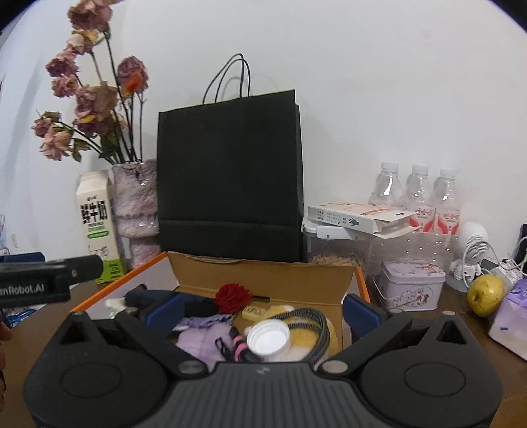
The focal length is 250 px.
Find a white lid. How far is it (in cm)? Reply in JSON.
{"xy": [268, 336], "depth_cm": 21.3}
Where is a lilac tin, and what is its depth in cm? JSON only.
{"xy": [408, 290], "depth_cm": 31.9}
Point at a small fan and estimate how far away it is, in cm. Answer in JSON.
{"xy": [471, 250], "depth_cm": 33.4}
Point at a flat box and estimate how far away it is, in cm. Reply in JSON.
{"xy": [359, 219], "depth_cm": 31.1}
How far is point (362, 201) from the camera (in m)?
0.435
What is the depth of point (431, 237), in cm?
36.8
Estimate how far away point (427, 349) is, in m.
0.055
